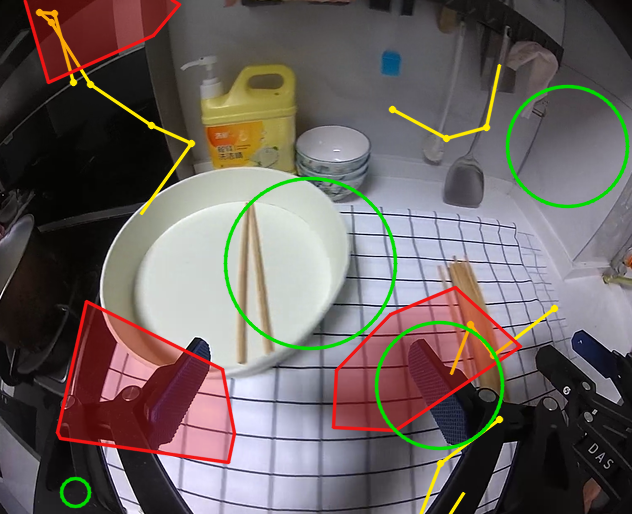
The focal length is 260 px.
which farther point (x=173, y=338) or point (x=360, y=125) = Point (x=360, y=125).
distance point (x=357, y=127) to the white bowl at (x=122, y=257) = 433 mm.
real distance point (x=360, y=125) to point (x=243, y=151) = 217 mm.
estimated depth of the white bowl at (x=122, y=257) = 261 mm.
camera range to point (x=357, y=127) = 422 mm.
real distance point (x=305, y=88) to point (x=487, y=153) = 411 mm.
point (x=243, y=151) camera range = 354 mm.
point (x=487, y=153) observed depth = 447 mm.
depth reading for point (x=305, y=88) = 361 mm.
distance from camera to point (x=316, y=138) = 387 mm.
